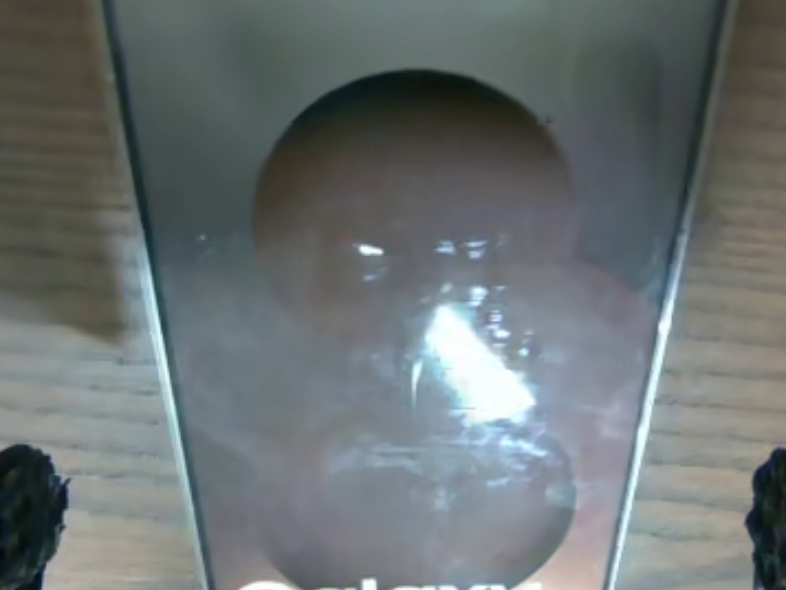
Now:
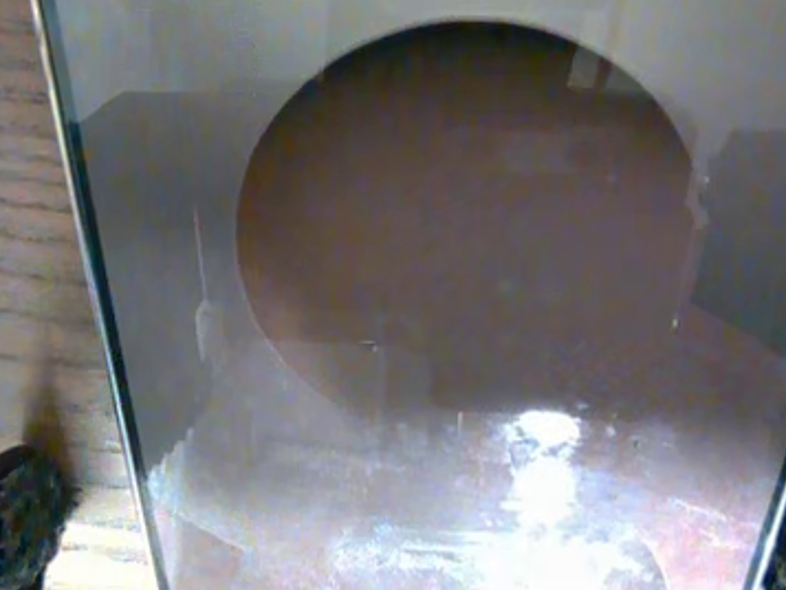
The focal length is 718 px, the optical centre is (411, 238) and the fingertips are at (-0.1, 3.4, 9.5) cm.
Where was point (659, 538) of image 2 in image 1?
[565, 432]
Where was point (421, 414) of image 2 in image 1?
[388, 348]
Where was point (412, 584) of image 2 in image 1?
[384, 479]
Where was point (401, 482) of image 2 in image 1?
[375, 401]
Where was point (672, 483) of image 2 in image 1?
[571, 391]
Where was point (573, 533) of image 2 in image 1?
[504, 432]
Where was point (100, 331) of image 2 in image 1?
[147, 295]
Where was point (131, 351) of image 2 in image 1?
[171, 312]
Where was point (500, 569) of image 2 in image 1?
[451, 463]
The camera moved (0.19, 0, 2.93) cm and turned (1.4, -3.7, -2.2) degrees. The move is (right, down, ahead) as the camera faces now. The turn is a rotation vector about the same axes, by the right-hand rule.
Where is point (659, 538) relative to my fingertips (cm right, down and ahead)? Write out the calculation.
Same point in image 1: (565, 432)
Lens distortion: small
Corrected for the turn = (565, 432) rotated by (-1.4, 3.7, 2.2) degrees = (607, 461)
Disparity in y = 461 - 538 = -77 px
Pixels from centre = 461 - 238 = 223 px
Depth = (focal length * move down - pixels from centre * move ahead) / disparity = (718 * 0 - 223 * 2.93) / (-77) = (0 - 653.39) / (-77) = -653.39 / (-77) = 8.5 cm
Right of the camera = (x - centre x) * depth / focal length = (659 - 411) * 8.5 / 718 = 2.9 cm
Down from the camera = (y - centre y) * depth / focal length = (538 - 238) * 8.5 / 718 = 3.6 cm
Offset = (right, down, depth) - fingertips = (2.9, 3.6, 8.5) - (-0.1, 3.4, 9.5) = (3.0, 0.2, -1.0) cm
Is that point where the fingertips would close? maybe
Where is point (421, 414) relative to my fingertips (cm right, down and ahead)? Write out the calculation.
Same point in image 1: (388, 348)
Lens distortion: small
Corrected for the turn = (388, 348) rotated by (-1.4, 3.7, 2.2) degrees = (430, 366)
Disparity in y = 366 - 414 = -48 px
Pixels from centre = 366 - 238 = 128 px
Depth = (focal length * move down - pixels from centre * move ahead) / disparity = (718 * 0 - 128 * 2.93) / (-48) = (0 - 375.04) / (-48) = -375.04 / (-48) = 7.8 cm
Right of the camera = (x - centre x) * depth / focal length = (421 - 411) * 7.8 / 718 = 0.1 cm
Down from the camera = (y - centre y) * depth / focal length = (414 - 238) * 7.8 / 718 = 1.9 cm
Offset = (right, down, depth) - fingertips = (0.1, 1.9, 7.8) - (-0.1, 3.4, 9.5) = (0.2, -1.5, -1.7) cm
Is that point where the fingertips would close? no
